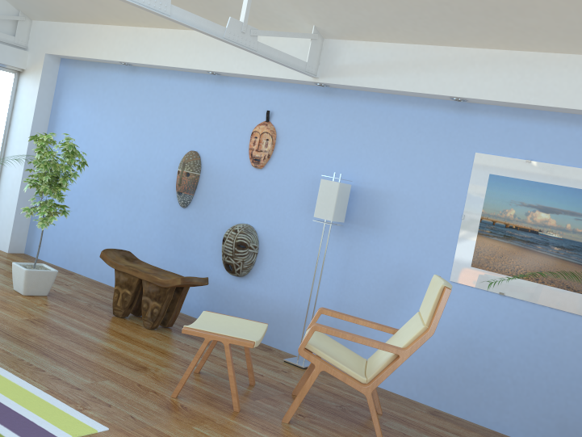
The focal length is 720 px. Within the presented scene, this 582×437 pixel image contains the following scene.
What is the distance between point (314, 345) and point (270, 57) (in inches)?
83.3

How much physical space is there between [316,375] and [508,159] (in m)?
2.02

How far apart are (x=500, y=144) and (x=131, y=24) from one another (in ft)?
12.6

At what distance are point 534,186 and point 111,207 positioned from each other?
4257 millimetres

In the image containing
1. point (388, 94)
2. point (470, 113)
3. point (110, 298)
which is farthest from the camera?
point (110, 298)

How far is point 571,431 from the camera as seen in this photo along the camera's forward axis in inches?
181

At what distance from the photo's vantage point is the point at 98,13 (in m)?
7.01

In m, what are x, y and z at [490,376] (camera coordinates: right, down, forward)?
(1.37, 1.08, 4.91)

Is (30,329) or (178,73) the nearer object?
(30,329)

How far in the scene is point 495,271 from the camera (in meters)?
4.93

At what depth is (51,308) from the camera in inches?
232

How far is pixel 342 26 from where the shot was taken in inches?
211

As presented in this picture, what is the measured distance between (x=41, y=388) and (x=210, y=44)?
3.45m

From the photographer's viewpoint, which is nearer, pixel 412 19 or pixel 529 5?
pixel 529 5

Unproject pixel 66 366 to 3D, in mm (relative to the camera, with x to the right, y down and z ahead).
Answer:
(-1397, 919, 4555)

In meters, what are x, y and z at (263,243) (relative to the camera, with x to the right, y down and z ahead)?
(-0.23, 0.21, 6.13)

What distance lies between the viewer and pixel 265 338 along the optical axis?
6.06 m

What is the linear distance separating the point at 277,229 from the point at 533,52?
8.26 feet

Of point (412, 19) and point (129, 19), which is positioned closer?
point (412, 19)

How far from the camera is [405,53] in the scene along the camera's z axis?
522cm

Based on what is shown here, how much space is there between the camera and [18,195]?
7.87 metres

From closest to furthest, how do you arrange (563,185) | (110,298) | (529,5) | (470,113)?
(529,5)
(563,185)
(470,113)
(110,298)

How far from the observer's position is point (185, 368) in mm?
4965
